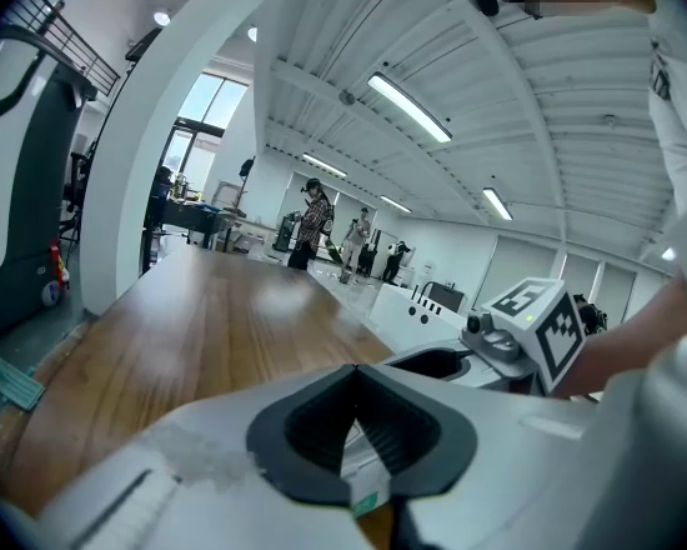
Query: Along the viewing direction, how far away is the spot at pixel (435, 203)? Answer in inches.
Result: About 177.5 in
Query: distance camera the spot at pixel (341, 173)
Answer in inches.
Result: About 164.2 in
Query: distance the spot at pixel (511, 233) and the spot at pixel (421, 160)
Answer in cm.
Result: About 296.1 cm
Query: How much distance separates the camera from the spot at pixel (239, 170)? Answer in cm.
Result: About 449.5 cm
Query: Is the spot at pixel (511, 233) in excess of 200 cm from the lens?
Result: Yes
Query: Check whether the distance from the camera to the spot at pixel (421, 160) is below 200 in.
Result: Yes
